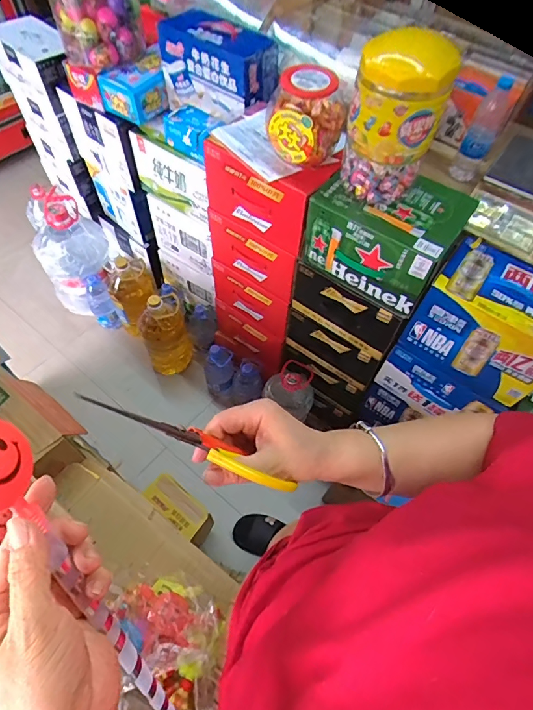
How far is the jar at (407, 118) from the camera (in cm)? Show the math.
Endpoints: (422, 27), (359, 200)
True size ≈ 32.3 cm
Size in the image = √((422 − 359)² + (200 − 27)²) = 184 px
Focal length ≈ 410 px
Distance from the camera = focal length × true size / size in the image = 410 × 32.3 / 184 = 72.0 cm
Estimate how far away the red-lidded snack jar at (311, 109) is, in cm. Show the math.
Endpoints: (306, 63), (306, 167)
True size ≈ 19.7 cm
Size in the image = 167 − 63 = 104 px
Distance from the camera = focal length × true size / size in the image = 410 × 19.7 / 104 = 77.7 cm
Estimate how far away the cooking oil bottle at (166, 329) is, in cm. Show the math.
Endpoints: (153, 294), (177, 374)
True size ≈ 29.4 cm
Size in the image = √((177 − 153)² + (374 − 294)²) = 84 px
Distance from the camera = focal length × true size / size in the image = 410 × 29.4 / 84 = 143.5 cm
